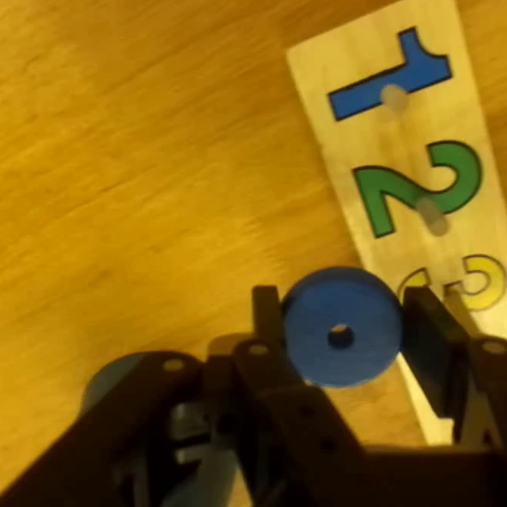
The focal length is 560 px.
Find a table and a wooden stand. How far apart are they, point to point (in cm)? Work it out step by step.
Table: at (25, 251), depth ≈ 22.7 cm
Wooden stand: at (408, 160), depth ≈ 20.2 cm
Gap across the image ≈ 15.1 cm
Depth gap = 22.7 - 20.2 = 2.5 cm
Straight-line distance = √(gap across the image² + depth gap²) = √(15.1² + 2.5²) = 15.3 cm
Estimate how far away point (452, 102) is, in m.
0.193
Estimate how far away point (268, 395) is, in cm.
10.1
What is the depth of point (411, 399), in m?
0.246
